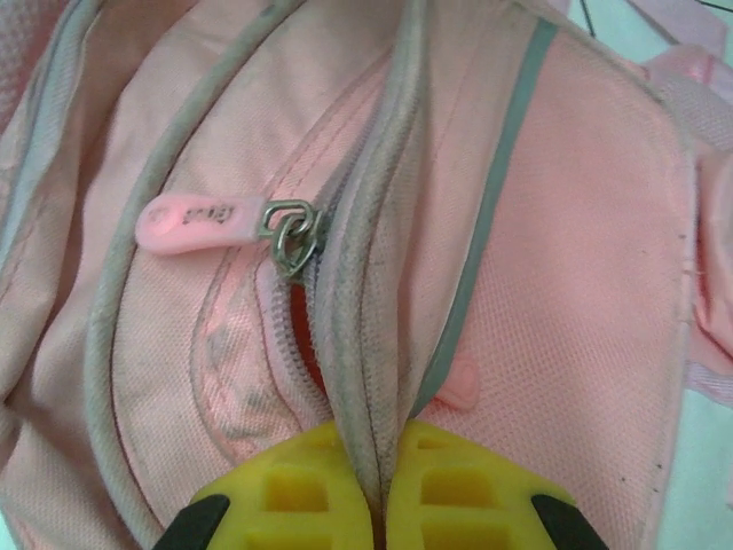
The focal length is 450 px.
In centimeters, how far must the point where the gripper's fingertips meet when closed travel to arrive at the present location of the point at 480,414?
4.3

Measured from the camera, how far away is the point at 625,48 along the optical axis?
1.105ft

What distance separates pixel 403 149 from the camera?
0.100 m

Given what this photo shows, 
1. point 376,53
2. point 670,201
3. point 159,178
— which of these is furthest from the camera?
point 670,201

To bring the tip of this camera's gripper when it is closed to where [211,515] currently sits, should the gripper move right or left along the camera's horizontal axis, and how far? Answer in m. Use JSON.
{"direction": "left", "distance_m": 0.022}

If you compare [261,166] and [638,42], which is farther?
[638,42]

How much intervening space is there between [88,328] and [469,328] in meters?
0.097

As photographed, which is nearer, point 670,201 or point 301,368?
point 301,368

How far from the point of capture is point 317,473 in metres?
0.070

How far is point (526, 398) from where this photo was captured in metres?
0.130

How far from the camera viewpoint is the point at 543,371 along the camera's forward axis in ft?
0.441

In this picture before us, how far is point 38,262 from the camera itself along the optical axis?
0.109 m

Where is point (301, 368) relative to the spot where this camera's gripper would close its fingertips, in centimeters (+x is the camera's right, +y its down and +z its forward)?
(-1.6, -1.6, 0.3)

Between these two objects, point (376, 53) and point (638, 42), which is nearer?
point (376, 53)

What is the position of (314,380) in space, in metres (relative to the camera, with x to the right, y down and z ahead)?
(-0.011, 0.021, 0.095)

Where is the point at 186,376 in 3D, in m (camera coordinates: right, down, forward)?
(-0.039, 0.021, 0.098)

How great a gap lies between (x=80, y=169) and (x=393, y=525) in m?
0.126

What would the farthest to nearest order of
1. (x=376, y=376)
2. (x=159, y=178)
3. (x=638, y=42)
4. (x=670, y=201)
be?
(x=638, y=42)
(x=670, y=201)
(x=159, y=178)
(x=376, y=376)

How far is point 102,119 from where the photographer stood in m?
0.130

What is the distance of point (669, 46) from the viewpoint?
35.7cm

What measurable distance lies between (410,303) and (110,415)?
0.072 metres

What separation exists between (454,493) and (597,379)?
0.088m

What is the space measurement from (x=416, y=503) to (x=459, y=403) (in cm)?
6.3

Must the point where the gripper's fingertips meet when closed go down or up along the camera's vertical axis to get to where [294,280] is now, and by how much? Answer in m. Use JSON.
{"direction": "up", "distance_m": 0.034}

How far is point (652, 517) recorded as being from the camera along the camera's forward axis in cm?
12.6

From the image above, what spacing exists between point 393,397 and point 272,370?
0.030 metres

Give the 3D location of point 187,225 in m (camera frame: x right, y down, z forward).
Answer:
(-0.039, -0.012, 0.099)
